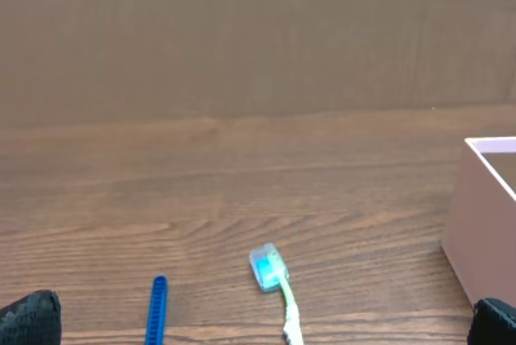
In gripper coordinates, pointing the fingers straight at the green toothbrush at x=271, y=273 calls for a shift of 0.3 cm right and 14.4 cm down.
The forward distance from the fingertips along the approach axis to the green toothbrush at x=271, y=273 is 18.1 cm.
